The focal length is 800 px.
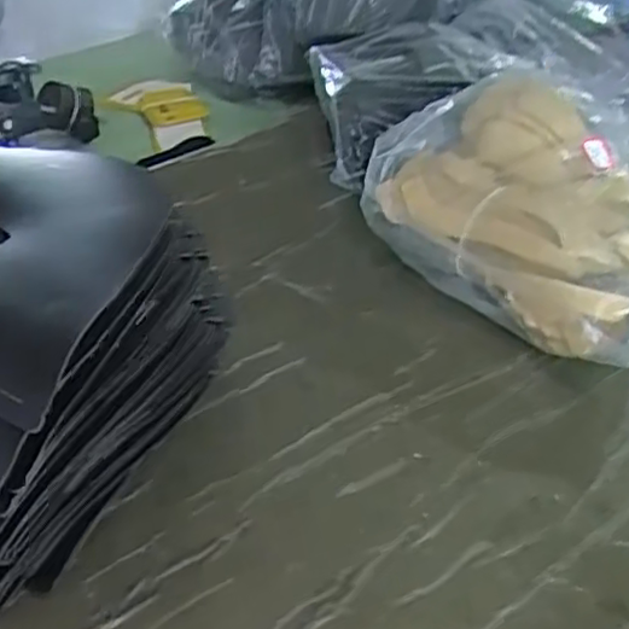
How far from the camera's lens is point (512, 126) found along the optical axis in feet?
2.055

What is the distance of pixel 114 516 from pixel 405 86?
0.470 m

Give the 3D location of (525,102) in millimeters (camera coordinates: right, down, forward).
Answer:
(160, -161, 629)

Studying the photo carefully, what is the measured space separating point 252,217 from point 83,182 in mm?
255

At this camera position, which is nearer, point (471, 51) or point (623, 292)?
point (623, 292)

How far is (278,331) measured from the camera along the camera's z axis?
1.910 feet

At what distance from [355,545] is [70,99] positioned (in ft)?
2.127

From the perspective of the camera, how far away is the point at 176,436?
50.3 centimetres

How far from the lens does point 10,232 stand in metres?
0.420

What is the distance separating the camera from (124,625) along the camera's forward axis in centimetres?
39.1

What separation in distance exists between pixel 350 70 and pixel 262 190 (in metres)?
0.147

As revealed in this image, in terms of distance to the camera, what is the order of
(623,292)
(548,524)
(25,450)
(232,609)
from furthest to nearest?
(623,292) → (548,524) → (232,609) → (25,450)

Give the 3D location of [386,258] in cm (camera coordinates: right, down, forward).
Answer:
(6.0, -4.6, 67.2)

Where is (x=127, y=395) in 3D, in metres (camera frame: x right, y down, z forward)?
(-0.096, 0.042, 0.405)

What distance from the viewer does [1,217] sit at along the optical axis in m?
0.430

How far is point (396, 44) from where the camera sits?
0.794m

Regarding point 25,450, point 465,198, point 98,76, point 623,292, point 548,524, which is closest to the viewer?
point 25,450

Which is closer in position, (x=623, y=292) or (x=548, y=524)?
(x=548, y=524)

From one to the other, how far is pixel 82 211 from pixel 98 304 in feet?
0.296

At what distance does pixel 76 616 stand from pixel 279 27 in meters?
0.749

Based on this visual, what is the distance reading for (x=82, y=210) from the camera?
1.393 feet

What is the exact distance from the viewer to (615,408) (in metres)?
0.528

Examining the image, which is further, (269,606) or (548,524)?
(548,524)
